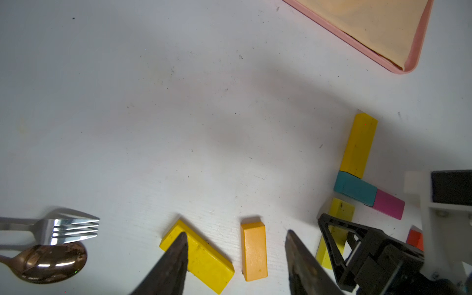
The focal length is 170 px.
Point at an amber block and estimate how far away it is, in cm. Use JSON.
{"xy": [254, 251], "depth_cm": 20.4}
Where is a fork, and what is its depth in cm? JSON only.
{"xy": [71, 227], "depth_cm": 17.3}
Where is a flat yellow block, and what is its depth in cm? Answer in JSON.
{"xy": [199, 258], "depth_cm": 18.9}
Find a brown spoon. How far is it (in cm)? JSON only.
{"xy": [51, 262], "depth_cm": 16.8}
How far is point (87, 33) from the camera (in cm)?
18.7
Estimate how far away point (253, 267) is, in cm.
20.4
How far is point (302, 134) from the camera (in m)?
0.240
